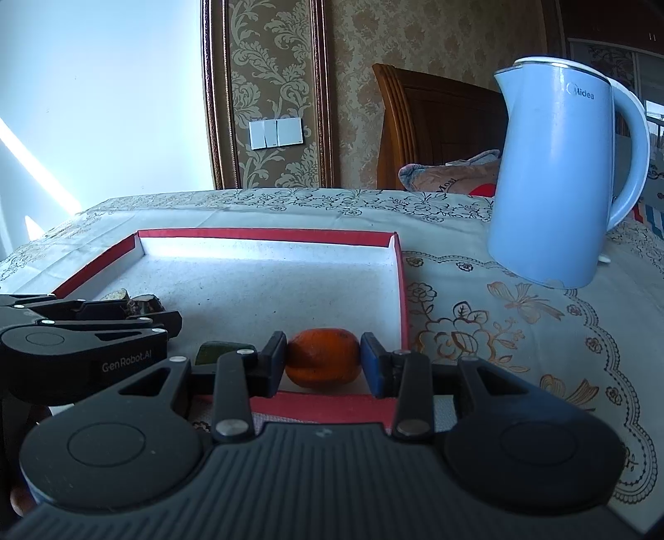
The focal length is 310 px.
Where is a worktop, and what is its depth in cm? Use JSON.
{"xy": [477, 299], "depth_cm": 24.6}
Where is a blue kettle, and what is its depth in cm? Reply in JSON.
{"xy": [555, 174], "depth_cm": 22.5}
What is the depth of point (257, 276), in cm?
29.4
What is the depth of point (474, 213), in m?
0.443
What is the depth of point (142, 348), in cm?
12.5
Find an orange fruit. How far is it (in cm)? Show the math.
Location: (323, 357)
Edges: (320, 328), (323, 389)
Apparent size = √((323 - 320)² + (389 - 328)²) = 61 px
Actual size ≈ 2.8 cm
Depth = focal length × actual size / apparent size = 310 × 2.8 / 61 = 14.2 cm
